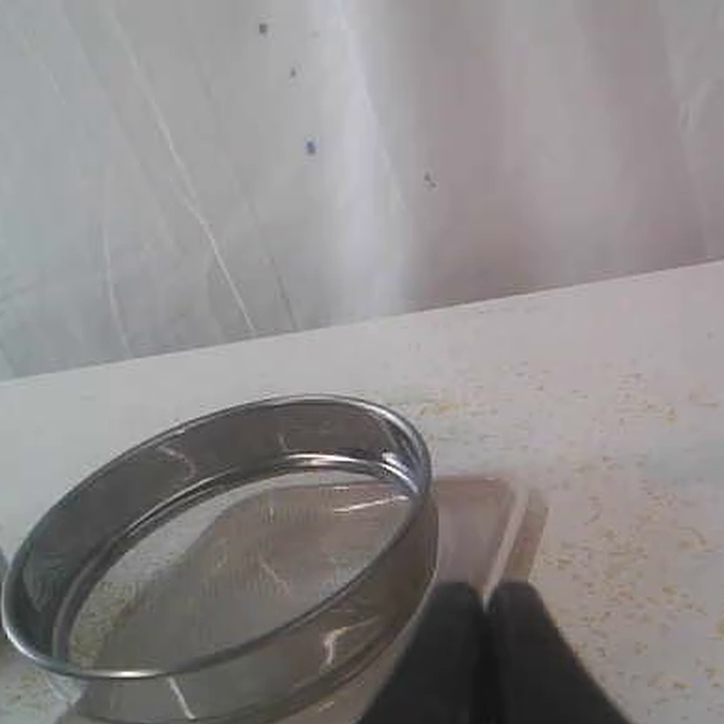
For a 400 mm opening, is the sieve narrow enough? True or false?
True.
